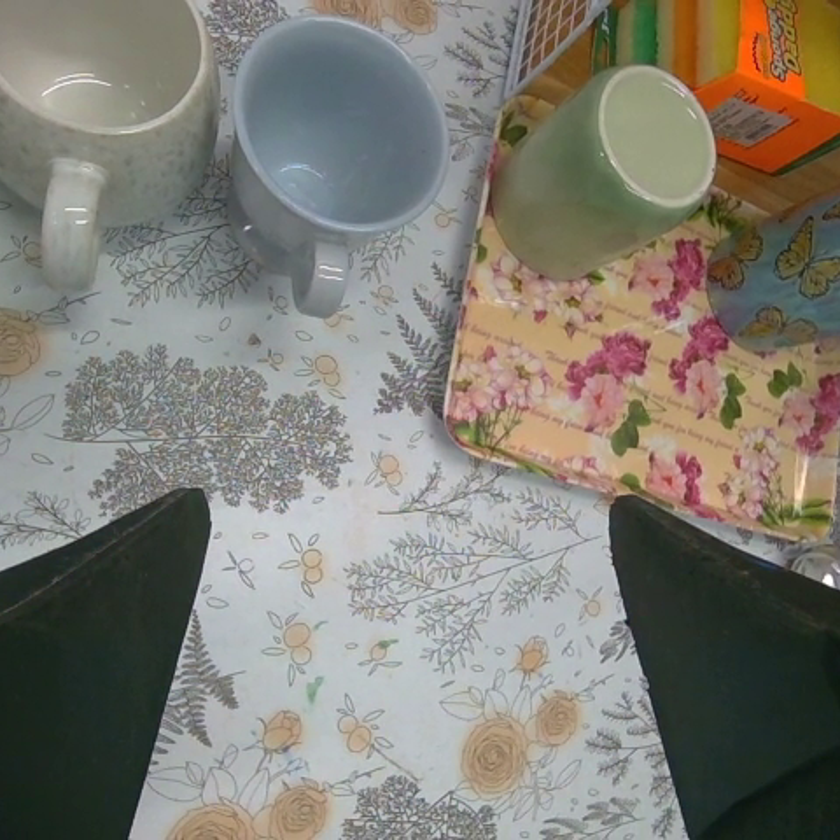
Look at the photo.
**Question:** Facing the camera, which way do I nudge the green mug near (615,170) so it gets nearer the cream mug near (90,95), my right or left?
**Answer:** right

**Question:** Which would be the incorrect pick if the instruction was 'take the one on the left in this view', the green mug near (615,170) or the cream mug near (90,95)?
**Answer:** the green mug

